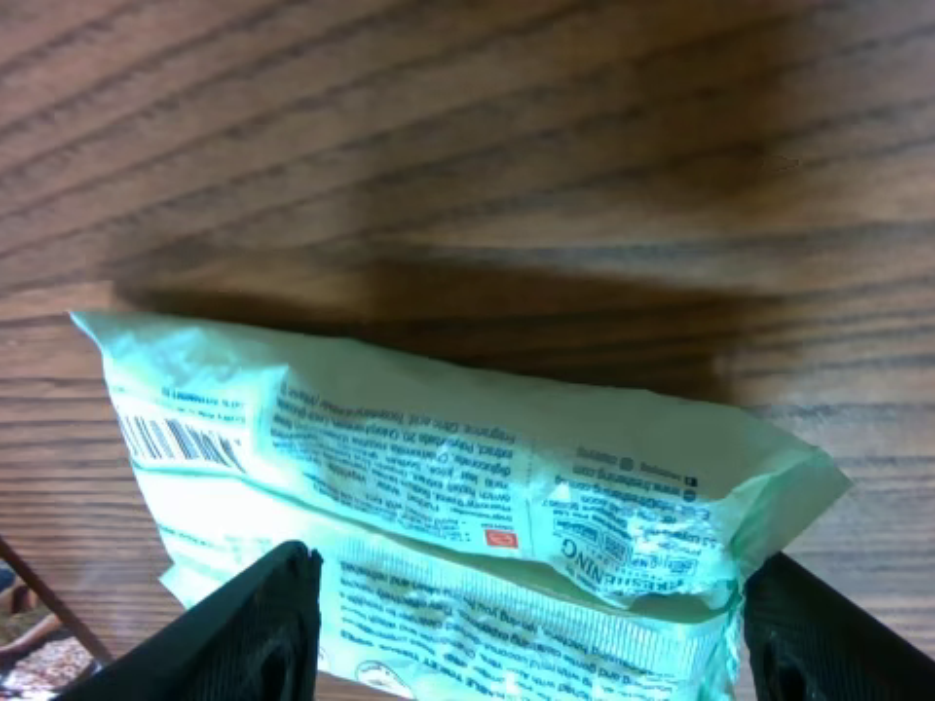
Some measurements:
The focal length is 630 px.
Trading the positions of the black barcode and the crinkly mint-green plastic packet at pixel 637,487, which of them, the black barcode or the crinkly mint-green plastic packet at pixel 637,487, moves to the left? The crinkly mint-green plastic packet.
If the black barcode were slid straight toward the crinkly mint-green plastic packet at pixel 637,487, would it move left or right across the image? Right.
